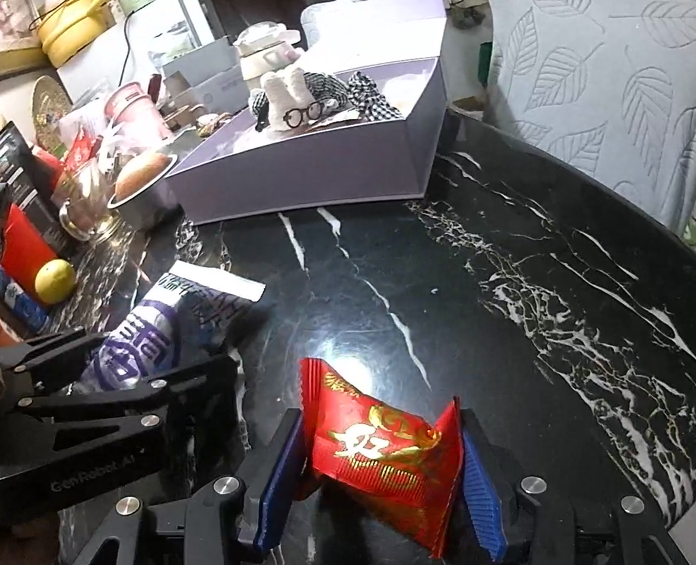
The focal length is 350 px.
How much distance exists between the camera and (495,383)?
0.13 m

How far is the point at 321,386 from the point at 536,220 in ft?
0.51

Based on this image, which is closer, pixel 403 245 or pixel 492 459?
pixel 492 459

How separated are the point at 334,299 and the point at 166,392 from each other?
98mm

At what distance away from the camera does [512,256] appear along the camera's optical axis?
0.17 meters

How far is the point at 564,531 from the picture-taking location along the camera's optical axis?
49mm

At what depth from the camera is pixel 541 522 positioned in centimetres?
5.3

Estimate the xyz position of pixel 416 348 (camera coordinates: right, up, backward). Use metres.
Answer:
(0.030, -0.029, -0.149)

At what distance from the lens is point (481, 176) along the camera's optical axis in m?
0.23

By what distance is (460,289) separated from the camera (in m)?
0.17

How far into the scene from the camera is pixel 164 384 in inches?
4.74

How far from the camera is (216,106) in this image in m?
0.64

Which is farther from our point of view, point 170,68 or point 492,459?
point 170,68

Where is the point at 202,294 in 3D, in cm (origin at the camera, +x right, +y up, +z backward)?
(-7.5, -0.4, -17.0)

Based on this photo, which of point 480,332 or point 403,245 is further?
point 403,245

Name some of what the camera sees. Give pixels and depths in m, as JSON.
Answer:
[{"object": "red-and-gold packet", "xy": [386, 448], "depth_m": 0.089}]

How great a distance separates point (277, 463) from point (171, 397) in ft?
0.21

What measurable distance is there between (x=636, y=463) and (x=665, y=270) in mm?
112
